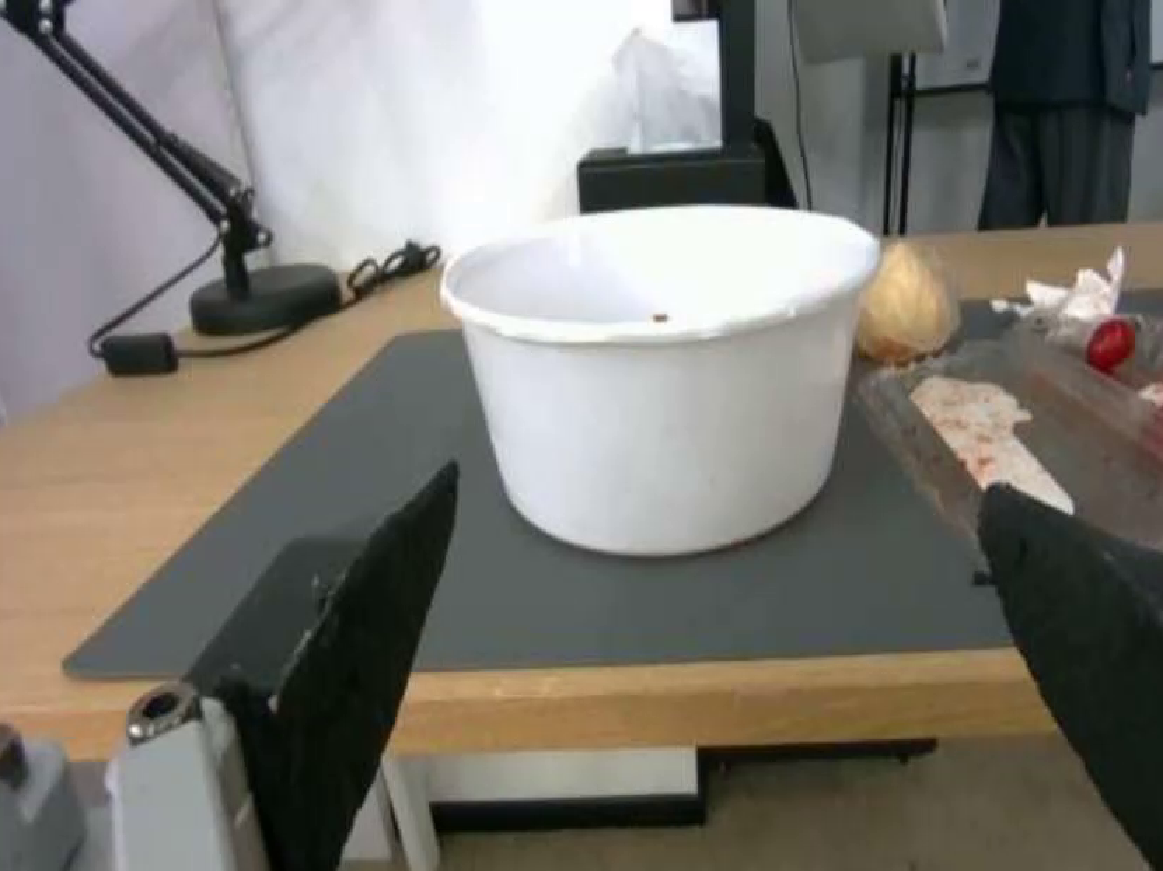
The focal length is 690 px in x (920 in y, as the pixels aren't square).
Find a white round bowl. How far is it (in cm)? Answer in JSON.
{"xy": [662, 352], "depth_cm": 27.0}
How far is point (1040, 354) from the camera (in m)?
0.43
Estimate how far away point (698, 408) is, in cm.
28.5
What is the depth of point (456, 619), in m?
0.30
